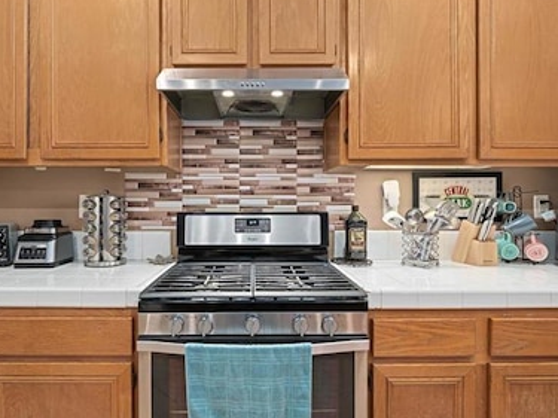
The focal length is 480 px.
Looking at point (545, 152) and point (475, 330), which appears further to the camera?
point (545, 152)

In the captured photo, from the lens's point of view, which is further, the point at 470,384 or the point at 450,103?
the point at 450,103

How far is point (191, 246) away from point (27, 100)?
92 centimetres

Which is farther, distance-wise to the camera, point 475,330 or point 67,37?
point 67,37

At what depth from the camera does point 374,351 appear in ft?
5.21

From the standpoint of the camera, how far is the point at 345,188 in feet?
7.62

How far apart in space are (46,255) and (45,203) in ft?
1.30

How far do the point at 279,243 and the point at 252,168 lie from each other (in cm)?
39

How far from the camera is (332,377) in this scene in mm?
1557

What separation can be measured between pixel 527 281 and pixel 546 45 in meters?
0.97

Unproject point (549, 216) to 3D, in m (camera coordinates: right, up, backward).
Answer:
(1.25, -0.04, -2.29)

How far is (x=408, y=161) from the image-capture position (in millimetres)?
1988

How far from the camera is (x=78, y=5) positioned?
190cm

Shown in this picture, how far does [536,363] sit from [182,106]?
174 centimetres

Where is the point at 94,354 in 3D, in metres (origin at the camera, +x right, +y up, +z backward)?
(-0.61, -0.48, -1.53)

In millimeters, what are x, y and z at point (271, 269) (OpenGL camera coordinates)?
(-35, -254, -1978)

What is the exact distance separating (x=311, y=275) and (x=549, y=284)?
82 cm

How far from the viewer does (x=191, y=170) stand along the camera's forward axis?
7.49ft

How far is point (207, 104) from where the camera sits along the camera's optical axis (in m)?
2.23

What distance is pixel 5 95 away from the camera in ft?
6.20

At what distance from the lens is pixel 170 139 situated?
2.02m
